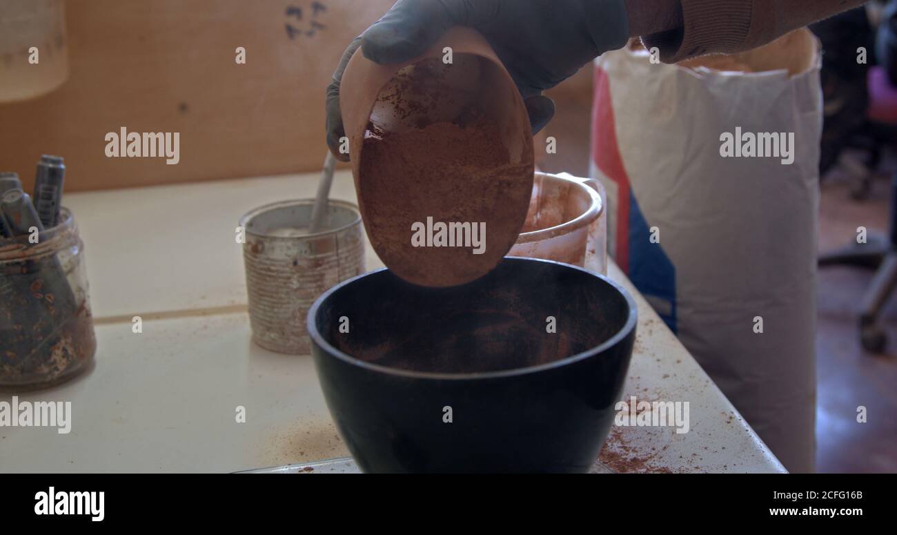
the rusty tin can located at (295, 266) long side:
4.4 inches
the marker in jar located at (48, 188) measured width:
0.7 inches
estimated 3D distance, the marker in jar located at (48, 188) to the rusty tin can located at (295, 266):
6.7 inches
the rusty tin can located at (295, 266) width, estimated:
2.8 inches
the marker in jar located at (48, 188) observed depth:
33.3 inches
